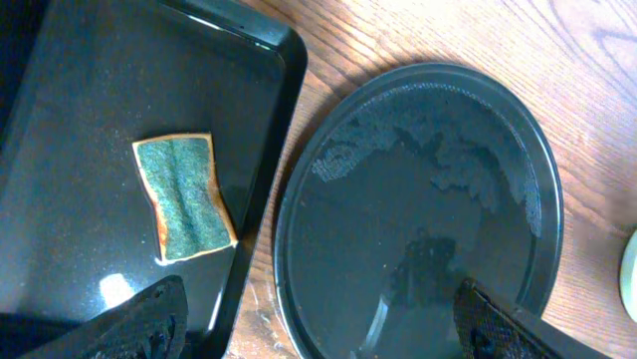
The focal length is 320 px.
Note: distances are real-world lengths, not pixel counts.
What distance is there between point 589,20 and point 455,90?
0.27 metres

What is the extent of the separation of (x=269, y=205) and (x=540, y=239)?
0.35 metres

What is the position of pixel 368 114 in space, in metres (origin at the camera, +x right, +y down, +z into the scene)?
(0.047, -0.064, 0.312)

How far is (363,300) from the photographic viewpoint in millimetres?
322

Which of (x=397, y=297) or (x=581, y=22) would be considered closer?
(x=397, y=297)

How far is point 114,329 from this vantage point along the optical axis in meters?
0.07

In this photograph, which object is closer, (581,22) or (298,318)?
(298,318)

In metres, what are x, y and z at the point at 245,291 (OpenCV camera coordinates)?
(-0.065, 0.097, 0.281)

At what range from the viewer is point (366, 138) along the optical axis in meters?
0.31

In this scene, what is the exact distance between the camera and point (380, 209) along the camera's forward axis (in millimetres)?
324

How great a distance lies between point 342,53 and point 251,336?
0.27 metres

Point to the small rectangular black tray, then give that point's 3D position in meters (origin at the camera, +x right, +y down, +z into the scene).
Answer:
(70, 110), at (-0.179, -0.050, 0.229)

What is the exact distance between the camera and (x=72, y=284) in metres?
0.23

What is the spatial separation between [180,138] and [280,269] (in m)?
0.14

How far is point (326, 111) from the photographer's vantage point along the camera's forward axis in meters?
0.30

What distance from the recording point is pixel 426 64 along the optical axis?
31.9 centimetres

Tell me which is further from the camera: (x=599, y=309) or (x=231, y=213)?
(x=599, y=309)

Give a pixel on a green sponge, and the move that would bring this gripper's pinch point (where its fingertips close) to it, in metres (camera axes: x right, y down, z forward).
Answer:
(184, 196), offset (-0.100, -0.021, 0.146)

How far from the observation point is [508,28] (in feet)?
1.25
